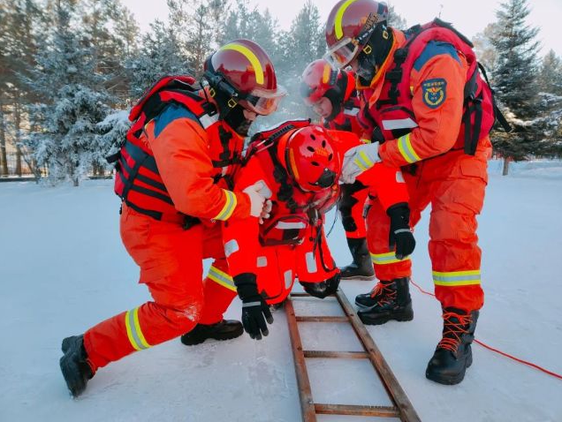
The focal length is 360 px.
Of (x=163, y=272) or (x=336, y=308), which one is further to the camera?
(x=336, y=308)

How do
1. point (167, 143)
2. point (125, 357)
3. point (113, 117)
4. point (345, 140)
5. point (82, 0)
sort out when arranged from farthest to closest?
point (82, 0)
point (113, 117)
point (345, 140)
point (125, 357)
point (167, 143)

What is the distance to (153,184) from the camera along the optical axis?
226 cm

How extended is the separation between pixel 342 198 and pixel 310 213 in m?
1.22

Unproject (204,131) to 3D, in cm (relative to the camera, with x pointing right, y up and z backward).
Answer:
(-46, 48, -218)

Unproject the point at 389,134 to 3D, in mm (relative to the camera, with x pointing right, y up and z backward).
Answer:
(812, 574, -2701)

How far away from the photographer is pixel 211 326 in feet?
8.62

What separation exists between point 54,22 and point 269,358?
19.3 meters

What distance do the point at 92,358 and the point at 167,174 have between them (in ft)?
3.92

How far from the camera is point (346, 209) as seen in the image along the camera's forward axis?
382 cm

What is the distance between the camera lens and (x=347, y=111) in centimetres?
388

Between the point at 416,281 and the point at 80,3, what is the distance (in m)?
22.6

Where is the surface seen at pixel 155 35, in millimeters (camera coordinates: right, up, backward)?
(-6215, 8718, -17903)

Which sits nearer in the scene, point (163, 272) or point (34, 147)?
point (163, 272)

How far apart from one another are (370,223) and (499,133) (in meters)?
19.2

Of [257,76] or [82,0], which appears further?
[82,0]

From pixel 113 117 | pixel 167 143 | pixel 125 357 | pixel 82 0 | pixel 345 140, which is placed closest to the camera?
pixel 167 143

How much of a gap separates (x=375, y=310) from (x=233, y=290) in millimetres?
1198

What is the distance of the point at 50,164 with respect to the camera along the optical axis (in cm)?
1374

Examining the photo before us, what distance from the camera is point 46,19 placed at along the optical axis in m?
17.5

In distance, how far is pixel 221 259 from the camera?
8.97ft

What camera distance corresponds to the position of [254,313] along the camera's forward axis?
2142 millimetres

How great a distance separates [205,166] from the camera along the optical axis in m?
2.09
